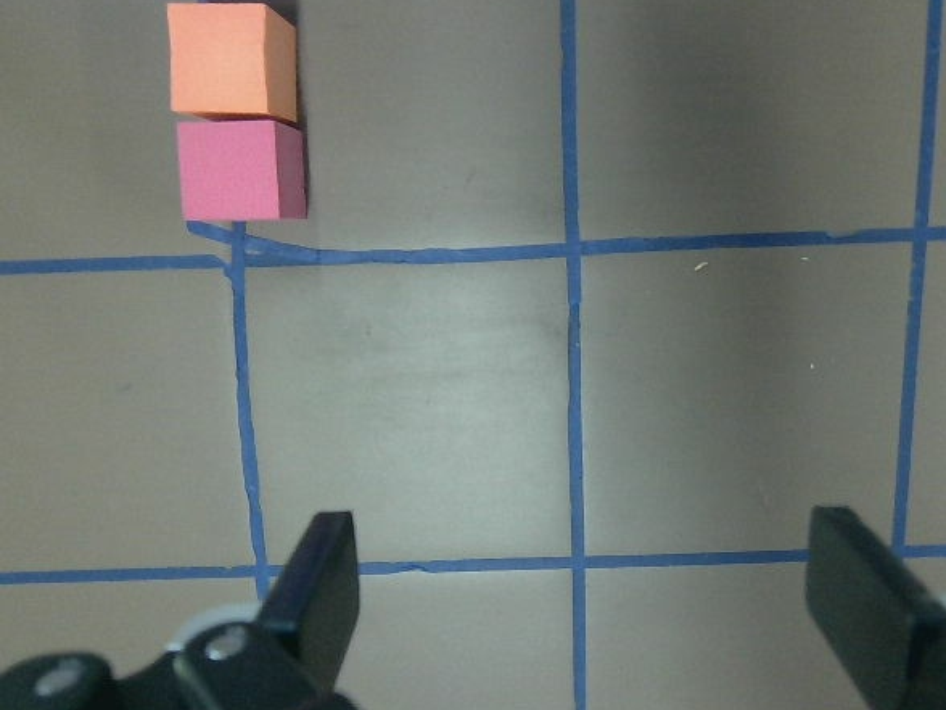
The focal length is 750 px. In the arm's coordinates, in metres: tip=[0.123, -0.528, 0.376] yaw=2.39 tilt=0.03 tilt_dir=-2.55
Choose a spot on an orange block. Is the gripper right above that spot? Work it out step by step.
Orange block: at (234, 50)
Where the gripper would land: (552, 302)
Offset right in the image: about -0.187 m
Offset up in the image: about 0.161 m
Image right, in the arm's axes = (cos(yaw), sin(yaw)) = (cos(2.39), sin(2.39)) = (-0.731, 0.683)
Image up, in the arm's axes = (-sin(yaw), cos(yaw)) = (-0.683, -0.731)
Move = offset right * image right + offset up * image up = -0.187 * (-0.731, 0.683) + 0.161 * (-0.683, -0.731) = (0.027, -0.245) m
Goal = tip + move = (0.123, -0.528) + (0.027, -0.245) = (0.150, -0.773) m
Distance to move = sqrt(0.027^2 + (-0.245)^2) = 0.246 m
Lined up (within 0.02 m)? 0.246 >= 0.02, so no
